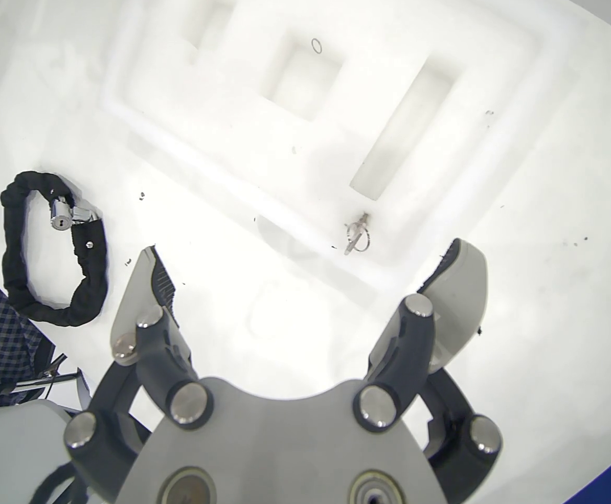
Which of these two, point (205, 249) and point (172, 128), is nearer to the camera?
point (172, 128)

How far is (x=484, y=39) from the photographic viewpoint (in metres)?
0.142

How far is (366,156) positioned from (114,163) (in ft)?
0.884

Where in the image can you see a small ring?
[317,46]

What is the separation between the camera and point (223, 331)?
0.271 meters

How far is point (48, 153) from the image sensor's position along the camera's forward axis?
27.0 centimetres

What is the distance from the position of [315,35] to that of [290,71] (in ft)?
0.098

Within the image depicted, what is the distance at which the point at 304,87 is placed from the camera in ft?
0.563

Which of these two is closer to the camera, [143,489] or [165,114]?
[143,489]

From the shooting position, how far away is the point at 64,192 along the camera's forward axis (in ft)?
0.850

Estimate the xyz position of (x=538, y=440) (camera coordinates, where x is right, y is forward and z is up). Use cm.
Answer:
(21.3, 22.2, -17.4)

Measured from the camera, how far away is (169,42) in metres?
0.180

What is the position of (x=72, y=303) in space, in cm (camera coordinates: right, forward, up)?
(-28.0, 27.8, -6.3)

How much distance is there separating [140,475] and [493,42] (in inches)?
9.97

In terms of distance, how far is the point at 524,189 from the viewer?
0.593 ft

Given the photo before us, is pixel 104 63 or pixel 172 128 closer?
pixel 172 128

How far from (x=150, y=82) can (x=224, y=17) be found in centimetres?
8.2

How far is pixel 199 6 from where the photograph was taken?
6.76 inches
